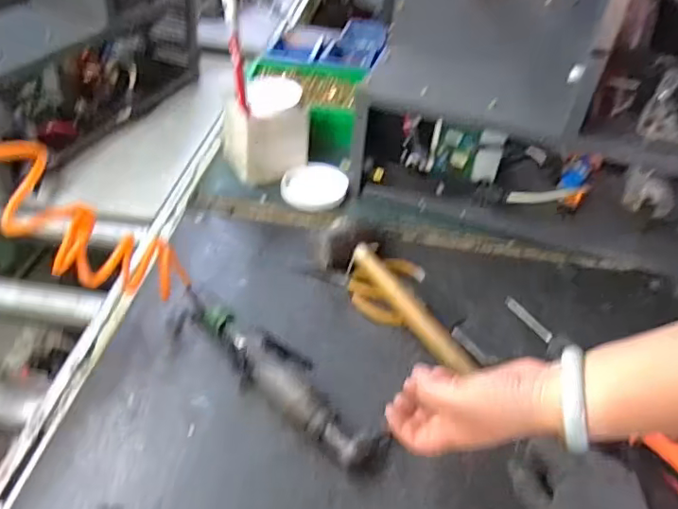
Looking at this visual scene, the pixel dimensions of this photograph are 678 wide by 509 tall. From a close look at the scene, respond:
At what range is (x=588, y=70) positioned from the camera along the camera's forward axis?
629 millimetres

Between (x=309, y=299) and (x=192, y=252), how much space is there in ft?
0.577

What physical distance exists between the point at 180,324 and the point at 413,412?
309mm

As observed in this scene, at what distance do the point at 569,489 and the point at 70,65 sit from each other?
1.025 meters

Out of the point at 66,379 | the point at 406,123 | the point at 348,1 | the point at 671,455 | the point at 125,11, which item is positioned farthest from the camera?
the point at 348,1

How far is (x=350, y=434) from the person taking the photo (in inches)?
21.15

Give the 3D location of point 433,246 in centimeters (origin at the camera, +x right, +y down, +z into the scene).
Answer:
(13.6, -1.2, 79.9)

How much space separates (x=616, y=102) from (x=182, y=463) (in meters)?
0.685

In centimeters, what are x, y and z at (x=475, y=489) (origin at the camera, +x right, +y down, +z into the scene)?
(13.1, 22.6, 53.2)

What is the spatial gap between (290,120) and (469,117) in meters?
0.264

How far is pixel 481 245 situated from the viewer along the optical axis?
799mm

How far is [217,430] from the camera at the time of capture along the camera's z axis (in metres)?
0.557

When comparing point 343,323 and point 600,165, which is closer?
point 343,323

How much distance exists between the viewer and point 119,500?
0.494m

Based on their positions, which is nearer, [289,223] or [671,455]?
[671,455]

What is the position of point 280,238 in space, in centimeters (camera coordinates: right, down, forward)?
(-8.5, -2.3, 80.0)

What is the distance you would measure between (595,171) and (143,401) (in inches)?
27.39

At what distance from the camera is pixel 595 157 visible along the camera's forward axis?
82.4 cm

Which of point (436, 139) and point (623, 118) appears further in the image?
point (436, 139)

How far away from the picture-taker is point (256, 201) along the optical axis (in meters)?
0.821

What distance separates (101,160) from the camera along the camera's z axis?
92.5cm

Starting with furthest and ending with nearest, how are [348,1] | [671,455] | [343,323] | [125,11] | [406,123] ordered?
[348,1] > [125,11] > [406,123] > [343,323] > [671,455]

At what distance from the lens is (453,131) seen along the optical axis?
31.77 inches
